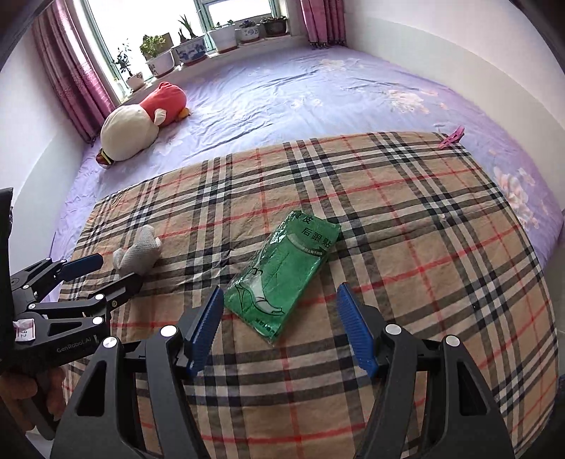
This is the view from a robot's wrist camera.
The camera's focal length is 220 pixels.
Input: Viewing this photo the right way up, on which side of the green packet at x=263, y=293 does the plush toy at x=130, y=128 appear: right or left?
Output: left
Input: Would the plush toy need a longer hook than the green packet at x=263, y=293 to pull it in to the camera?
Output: yes
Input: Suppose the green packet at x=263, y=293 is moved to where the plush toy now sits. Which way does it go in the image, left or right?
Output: left
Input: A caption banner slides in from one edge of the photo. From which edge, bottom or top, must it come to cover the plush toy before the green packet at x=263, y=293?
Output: top
